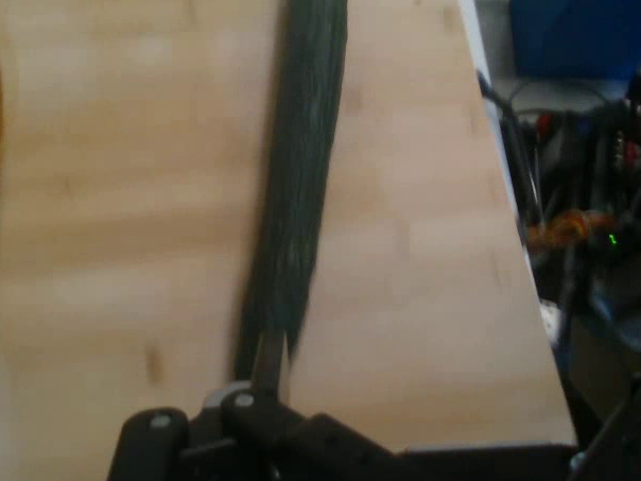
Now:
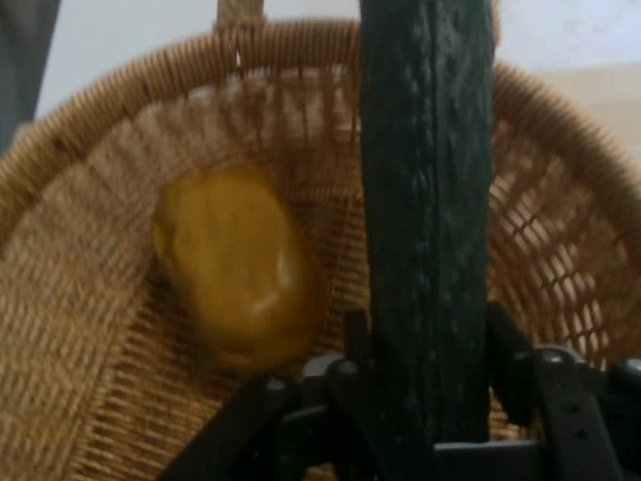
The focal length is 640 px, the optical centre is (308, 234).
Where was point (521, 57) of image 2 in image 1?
out of view
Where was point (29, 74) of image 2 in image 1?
out of view
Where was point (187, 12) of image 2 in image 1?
out of view
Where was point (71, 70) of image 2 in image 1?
out of view
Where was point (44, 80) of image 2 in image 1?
out of view
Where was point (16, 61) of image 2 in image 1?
out of view
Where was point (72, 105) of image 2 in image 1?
out of view
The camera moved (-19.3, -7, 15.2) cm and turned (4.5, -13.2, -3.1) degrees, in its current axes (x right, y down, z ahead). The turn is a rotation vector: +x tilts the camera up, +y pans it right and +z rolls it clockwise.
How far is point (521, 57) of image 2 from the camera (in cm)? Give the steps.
Match in image 1: out of view, so can't triangulate
Estimated depth ≈ 32.0 cm
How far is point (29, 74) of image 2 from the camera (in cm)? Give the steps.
Match in image 1: out of view, so can't triangulate
Estimated depth ≈ 35.0 cm
